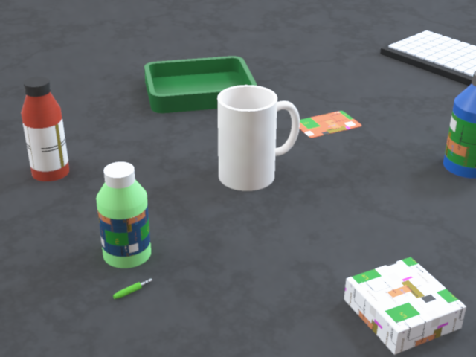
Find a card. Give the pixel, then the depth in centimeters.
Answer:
[327,124], 103.2 centimeters

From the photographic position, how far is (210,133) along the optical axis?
1.01m

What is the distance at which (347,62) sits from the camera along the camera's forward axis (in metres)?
1.23

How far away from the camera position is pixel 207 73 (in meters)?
1.18

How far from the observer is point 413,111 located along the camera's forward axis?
1070 mm

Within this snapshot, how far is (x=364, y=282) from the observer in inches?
27.25

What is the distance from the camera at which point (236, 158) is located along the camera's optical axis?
0.86 meters

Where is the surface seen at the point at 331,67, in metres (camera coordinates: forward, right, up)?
(1.212, 0.158, 0.188)

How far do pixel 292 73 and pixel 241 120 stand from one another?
15.09 inches

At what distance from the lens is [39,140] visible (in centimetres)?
86.9

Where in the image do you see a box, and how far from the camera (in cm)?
(404,304), 66.6 cm

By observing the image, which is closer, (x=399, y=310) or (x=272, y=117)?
(x=399, y=310)

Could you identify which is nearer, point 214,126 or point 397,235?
point 397,235

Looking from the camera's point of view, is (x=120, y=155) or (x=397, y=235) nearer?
(x=397, y=235)

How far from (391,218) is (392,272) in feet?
0.46

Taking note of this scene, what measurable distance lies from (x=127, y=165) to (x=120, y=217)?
5.3 cm

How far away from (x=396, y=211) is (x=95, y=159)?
0.40 m

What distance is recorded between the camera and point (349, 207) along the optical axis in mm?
852

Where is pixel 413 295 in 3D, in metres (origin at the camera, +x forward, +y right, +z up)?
(0.677, 0.166, -0.111)
